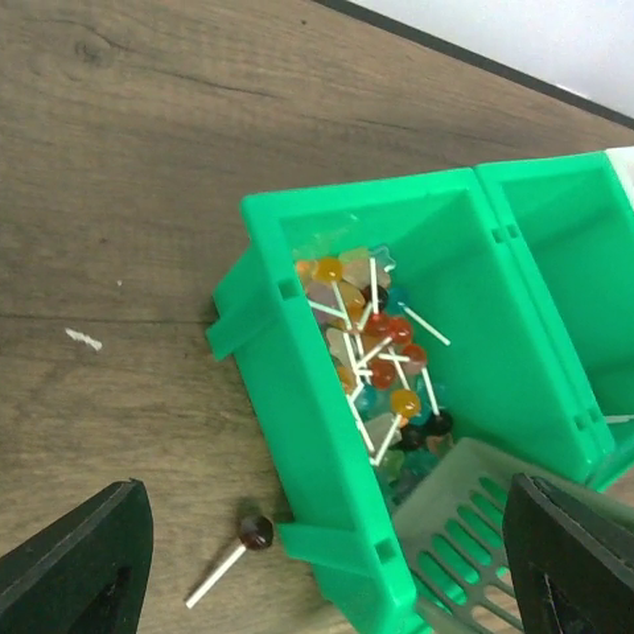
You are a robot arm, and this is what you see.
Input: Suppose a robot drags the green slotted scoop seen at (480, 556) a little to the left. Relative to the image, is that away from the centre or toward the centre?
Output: Toward the centre.
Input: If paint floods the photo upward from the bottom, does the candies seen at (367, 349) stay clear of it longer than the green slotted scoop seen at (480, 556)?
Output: Yes.
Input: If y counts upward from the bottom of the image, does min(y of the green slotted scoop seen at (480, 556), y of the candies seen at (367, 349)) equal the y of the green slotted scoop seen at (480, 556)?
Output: Yes.
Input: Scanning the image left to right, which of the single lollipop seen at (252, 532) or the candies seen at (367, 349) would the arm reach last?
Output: The candies.
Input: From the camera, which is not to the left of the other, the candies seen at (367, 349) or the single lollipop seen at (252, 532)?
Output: The candies.
